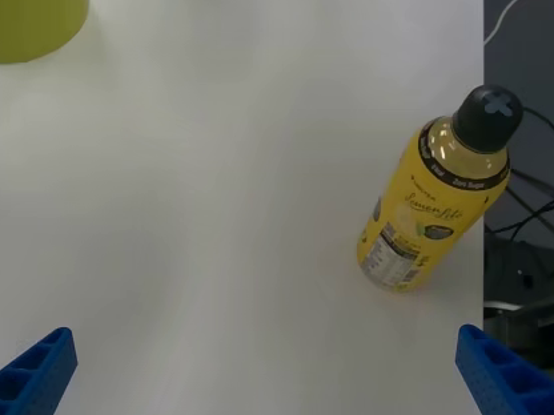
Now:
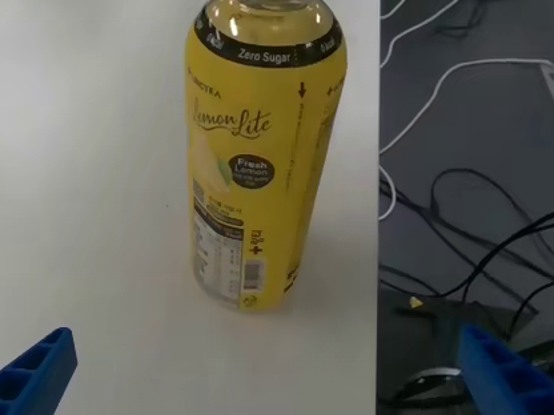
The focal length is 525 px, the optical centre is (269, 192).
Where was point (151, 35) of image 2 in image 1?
[294, 44]
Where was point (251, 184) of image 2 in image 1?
[434, 237]
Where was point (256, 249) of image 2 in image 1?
[421, 264]
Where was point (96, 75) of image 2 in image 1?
[258, 85]
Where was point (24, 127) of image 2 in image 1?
[214, 136]
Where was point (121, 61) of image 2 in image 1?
[275, 72]
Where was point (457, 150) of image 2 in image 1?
[515, 87]
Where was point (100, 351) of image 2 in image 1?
[303, 316]
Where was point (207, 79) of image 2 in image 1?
[427, 188]
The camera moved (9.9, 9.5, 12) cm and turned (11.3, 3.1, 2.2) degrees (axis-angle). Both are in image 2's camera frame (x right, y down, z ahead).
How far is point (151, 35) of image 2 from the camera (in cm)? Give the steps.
In image 1: (294, 44)
Lens distortion: small
Corrected for the turn = (294, 44) rotated by (-11.3, -3.1, -2.2) degrees = (262, 151)
Parallax in y = 151 - 35 = 116 px
Pixels from centre = 151 - 192 = -41 px
Depth = (focal length · move down - pixels from centre · move ahead) / parallax = (525 · 9.5 - (-41) · 12) / 116 = (4987.5 - (-492)) / 116 = 5479.5 / 116 = 47.2 cm
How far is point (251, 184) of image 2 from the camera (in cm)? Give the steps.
In image 1: (434, 237)
Lens distortion: small
Corrected for the turn = (434, 237) rotated by (-11.3, -3.1, -2.2) degrees = (412, 337)
Parallax in x = 412 - 251 = 161 px
Pixels from centre = 412 - 269 = 143 px
Depth = (focal length · move right - pixels from centre · move ahead) / parallax = (525 · 9.9 - 143 · 12) / 161 = (5197.5 - 1716) / 161 = 3481.5 / 161 = 21.6 cm
